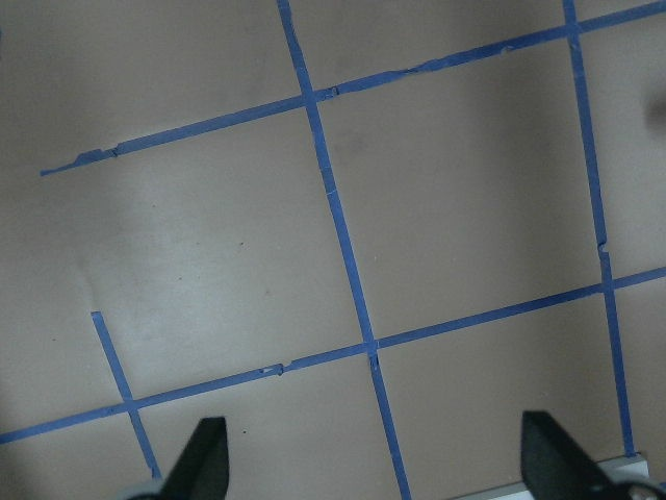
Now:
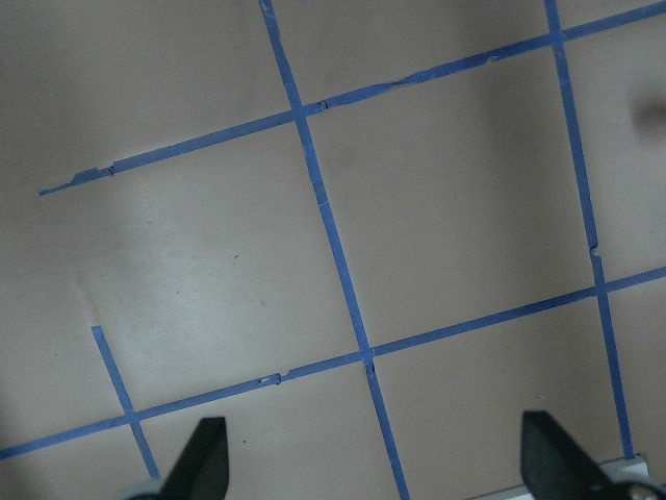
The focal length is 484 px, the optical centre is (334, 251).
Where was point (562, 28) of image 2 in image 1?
[578, 20]
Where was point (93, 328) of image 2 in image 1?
[92, 313]
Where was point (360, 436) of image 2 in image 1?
[362, 429]
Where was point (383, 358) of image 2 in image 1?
[387, 351]
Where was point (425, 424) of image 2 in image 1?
[427, 418]
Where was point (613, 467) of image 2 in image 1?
[613, 465]
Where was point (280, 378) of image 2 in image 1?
[282, 369]
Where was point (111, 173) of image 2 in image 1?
[115, 154]
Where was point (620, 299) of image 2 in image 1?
[627, 296]
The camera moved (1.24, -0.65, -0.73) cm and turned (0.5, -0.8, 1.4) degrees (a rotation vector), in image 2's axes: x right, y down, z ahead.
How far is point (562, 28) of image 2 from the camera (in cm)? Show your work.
In image 1: (578, 20)
Lens distortion: small
With the camera's turn undone = (578, 20) rotated by (-0.5, 0.8, -1.4) degrees = (580, 18)
Parallax in x = 580 − 562 = 18 px
Pixels from centre = 580 − 334 = 246 px
Depth = (focal length × move right − pixels from centre × move ahead) / parallax = (484 × 1.24 − 246 × (-0.73)) / 18 = (600.16 − (-179.58)) / 18 = 779.74 / 18 = 43.3 cm
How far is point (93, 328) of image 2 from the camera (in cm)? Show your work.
In image 1: (92, 313)
Lens distortion: small
With the camera's turn undone = (92, 313) rotated by (-0.5, 0.8, -1.4) degrees = (102, 323)
Parallax in x = 102 − 93 = 9 px, too small to triangulate
Depth by eye ≈ 47.5 cm
